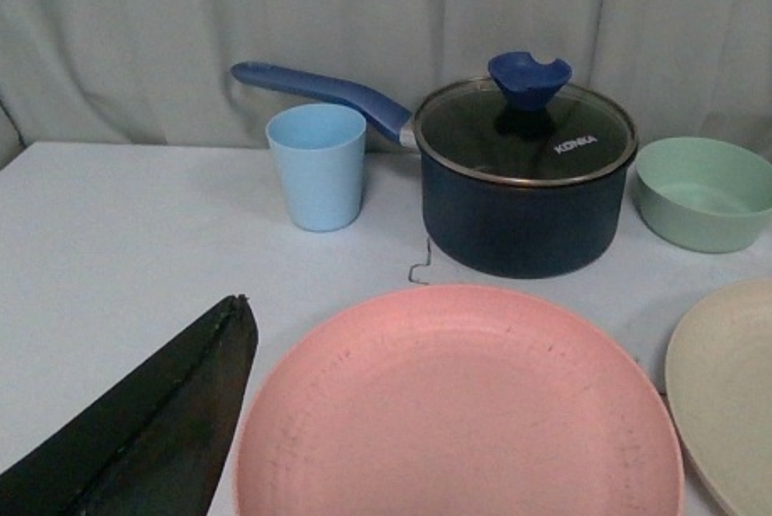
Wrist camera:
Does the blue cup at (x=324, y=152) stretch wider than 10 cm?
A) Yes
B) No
B

